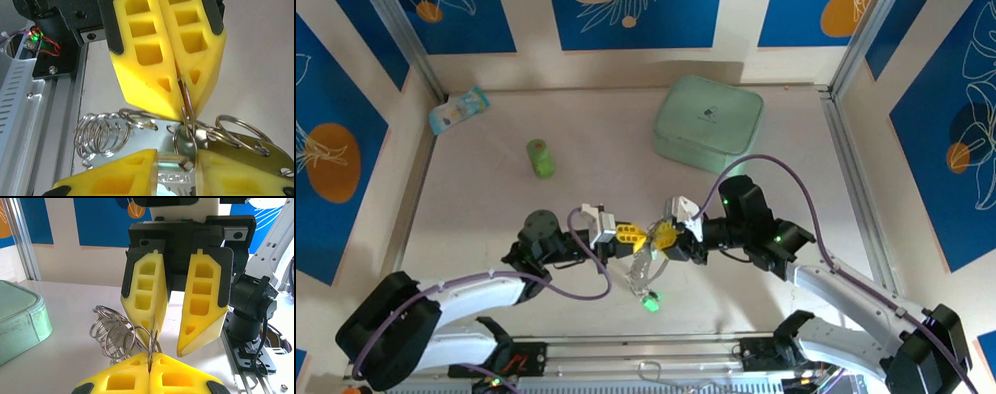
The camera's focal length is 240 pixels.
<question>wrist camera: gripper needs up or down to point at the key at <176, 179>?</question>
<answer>Down</answer>
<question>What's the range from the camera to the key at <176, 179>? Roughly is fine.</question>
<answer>Around 11 cm</answer>
